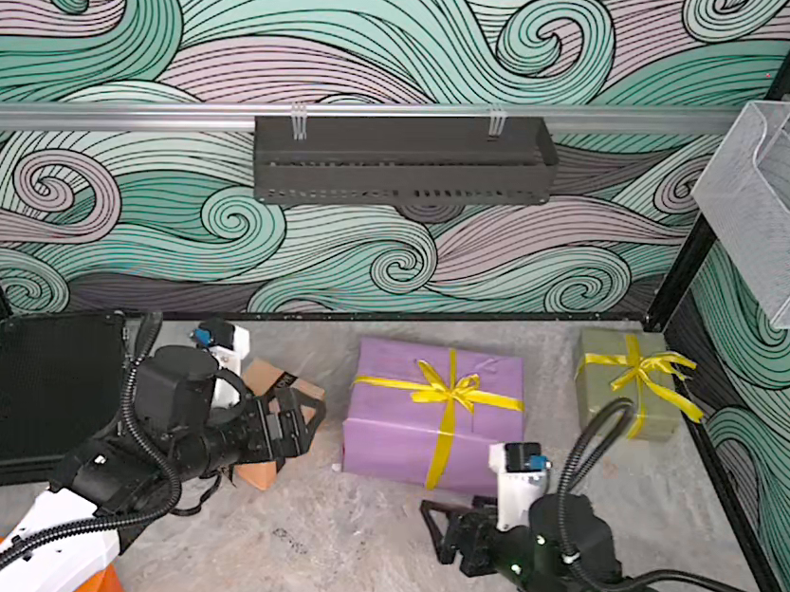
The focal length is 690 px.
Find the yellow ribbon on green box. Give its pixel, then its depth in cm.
(646, 372), 106.2 cm
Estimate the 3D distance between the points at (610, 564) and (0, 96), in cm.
95.7
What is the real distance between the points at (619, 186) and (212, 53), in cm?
65.2
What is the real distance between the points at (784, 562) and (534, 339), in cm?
48.7
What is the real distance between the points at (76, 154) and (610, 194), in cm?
83.4
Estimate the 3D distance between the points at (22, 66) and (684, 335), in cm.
113.2
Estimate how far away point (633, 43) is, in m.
0.917
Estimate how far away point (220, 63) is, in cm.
94.0
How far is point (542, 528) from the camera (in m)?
0.613
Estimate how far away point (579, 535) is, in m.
0.597
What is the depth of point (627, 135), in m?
1.016
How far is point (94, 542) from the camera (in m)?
0.507
